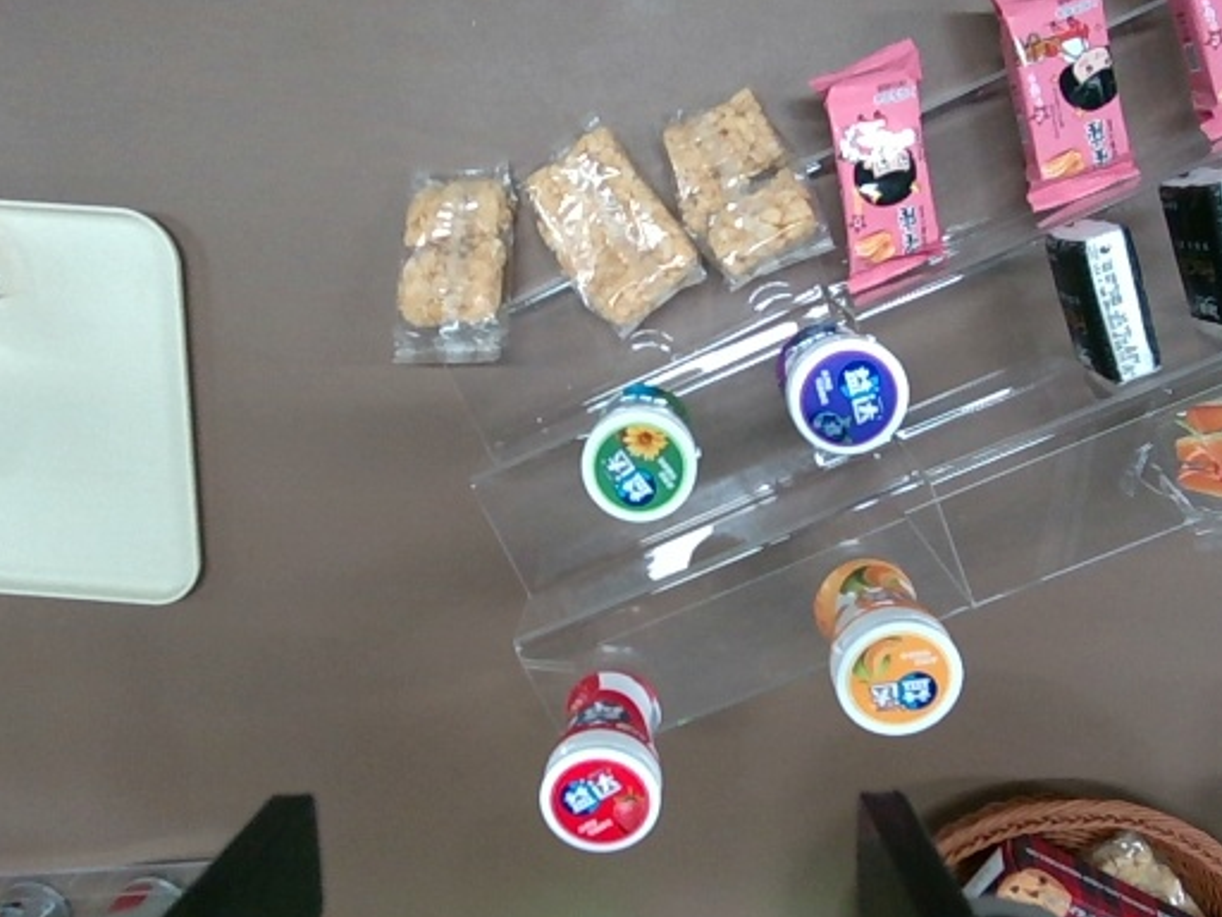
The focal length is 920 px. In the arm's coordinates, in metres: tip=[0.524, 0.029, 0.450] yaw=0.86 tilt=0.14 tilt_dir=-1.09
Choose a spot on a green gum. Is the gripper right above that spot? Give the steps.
Green gum: at (645, 462)
Where the gripper would land: (667, 442)
Gap right in the image ≈ -0.011 m
Gap up in the image ≈ -0.009 m
Image right, in the arm's axes = (cos(yaw), sin(yaw)) = (cos(0.86), sin(0.86)) = (0.652, 0.758)
Image up, in the arm's axes = (-sin(yaw), cos(yaw)) = (-0.758, 0.652)
Move = gap right × image right + gap up × image up = -0.011 × (0.652, 0.758) + (-0.009) × (-0.758, 0.652) = (0.000, -0.014) m
New position = tip + move = (0.524, 0.029) + (0.000, -0.014) = (0.524, 0.015) m
Length of the move = √(0.000² + (-0.014)²) = 0.014 m
Lined up (within 0.02 m)? 0.014 < 0.02, so yes
